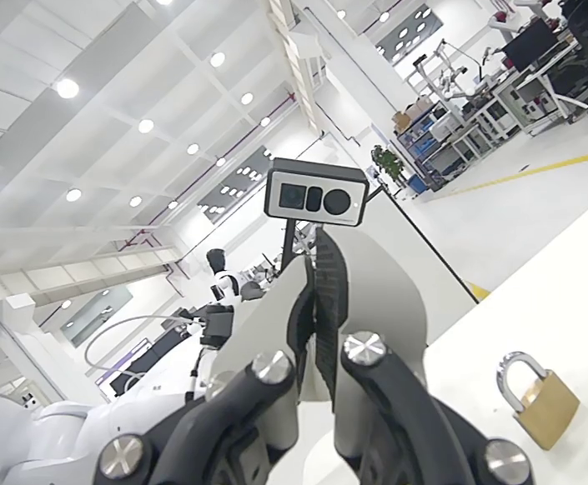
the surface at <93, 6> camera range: 299 cm.
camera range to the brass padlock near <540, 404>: 27 cm.
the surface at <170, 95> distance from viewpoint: 484 cm.
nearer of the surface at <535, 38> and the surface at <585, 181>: The surface at <585, 181>.
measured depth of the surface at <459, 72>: 584 cm.
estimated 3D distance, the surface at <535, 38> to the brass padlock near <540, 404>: 529 cm.
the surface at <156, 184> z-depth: 611 cm.
